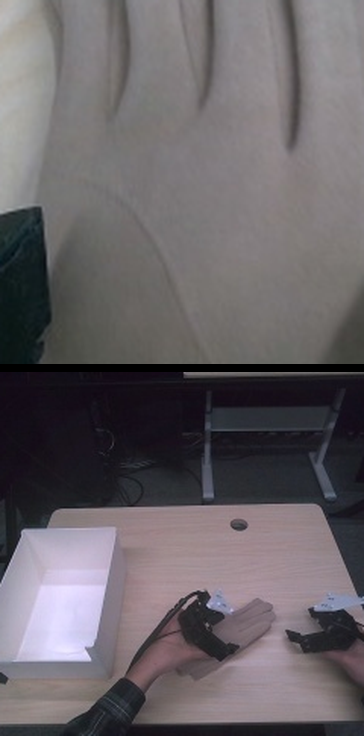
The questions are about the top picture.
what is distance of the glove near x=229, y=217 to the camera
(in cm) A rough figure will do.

About 13 cm

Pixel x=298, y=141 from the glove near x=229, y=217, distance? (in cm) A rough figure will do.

About 3 cm

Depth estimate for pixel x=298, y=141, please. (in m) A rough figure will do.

About 0.14 m

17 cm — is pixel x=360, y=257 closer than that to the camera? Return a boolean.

True

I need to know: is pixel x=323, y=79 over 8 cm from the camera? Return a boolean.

True

